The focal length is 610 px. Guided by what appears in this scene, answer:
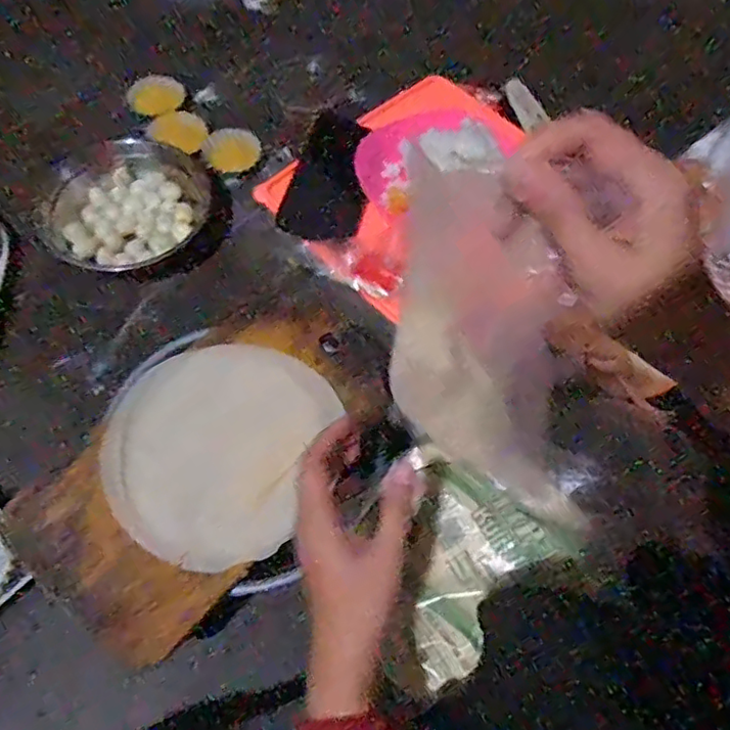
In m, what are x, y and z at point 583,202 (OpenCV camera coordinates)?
(0.094, -0.069, 0.263)

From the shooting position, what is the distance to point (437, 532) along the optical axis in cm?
47.7

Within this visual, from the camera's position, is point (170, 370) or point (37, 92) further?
point (37, 92)

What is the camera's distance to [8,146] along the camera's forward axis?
0.72 m

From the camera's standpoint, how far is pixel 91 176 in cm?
73.9

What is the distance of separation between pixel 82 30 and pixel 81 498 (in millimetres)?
653

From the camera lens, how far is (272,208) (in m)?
0.66

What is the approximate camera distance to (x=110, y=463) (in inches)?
19.42

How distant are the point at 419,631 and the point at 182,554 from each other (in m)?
0.19

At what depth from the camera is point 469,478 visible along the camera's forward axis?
47.8 centimetres

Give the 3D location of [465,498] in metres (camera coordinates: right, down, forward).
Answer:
(0.079, 0.104, 0.479)

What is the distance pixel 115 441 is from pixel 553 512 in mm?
349

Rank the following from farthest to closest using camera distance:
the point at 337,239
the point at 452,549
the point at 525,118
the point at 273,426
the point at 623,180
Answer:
the point at 525,118 > the point at 337,239 > the point at 273,426 > the point at 452,549 > the point at 623,180

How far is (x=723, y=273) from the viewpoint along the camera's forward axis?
64.3 cm

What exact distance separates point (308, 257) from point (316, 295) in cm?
5.8

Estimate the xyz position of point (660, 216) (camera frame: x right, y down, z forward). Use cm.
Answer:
(12.4, -6.2, 25.7)

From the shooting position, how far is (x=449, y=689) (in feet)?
1.38

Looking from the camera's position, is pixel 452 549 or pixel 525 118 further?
pixel 525 118

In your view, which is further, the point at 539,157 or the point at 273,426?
the point at 273,426

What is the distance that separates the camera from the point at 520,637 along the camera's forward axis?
0.42 m

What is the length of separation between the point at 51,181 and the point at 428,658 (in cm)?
66.1

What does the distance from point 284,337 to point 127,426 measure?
15.6cm

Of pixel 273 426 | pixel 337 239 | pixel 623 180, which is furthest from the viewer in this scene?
pixel 337 239
